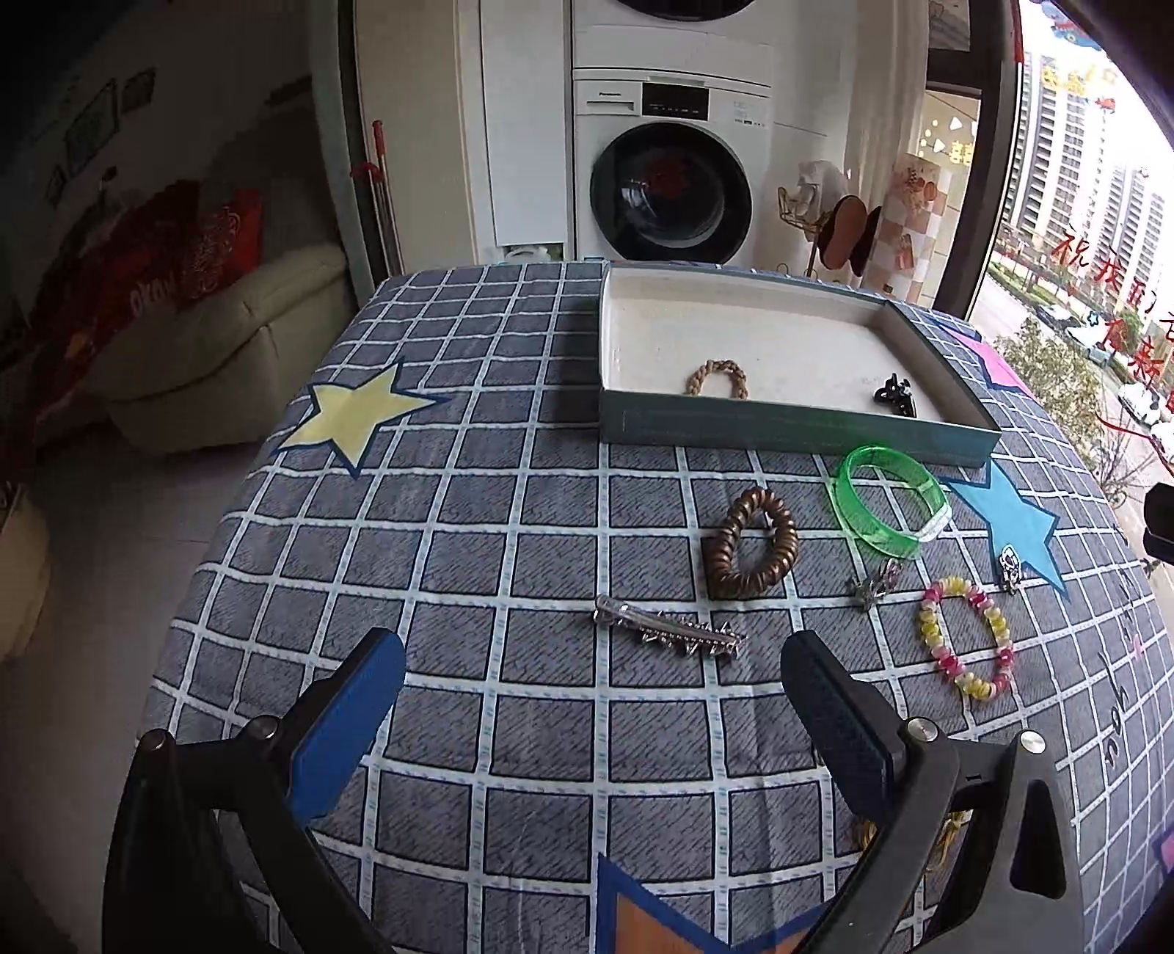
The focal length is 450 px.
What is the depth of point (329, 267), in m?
0.945
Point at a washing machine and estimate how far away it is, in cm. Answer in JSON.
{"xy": [670, 150], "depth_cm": 95.7}
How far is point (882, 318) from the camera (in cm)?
36.5
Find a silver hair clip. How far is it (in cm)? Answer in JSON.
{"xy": [654, 627], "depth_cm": 17.5}
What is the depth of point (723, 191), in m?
0.978
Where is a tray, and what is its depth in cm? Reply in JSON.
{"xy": [813, 349], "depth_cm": 32.9}
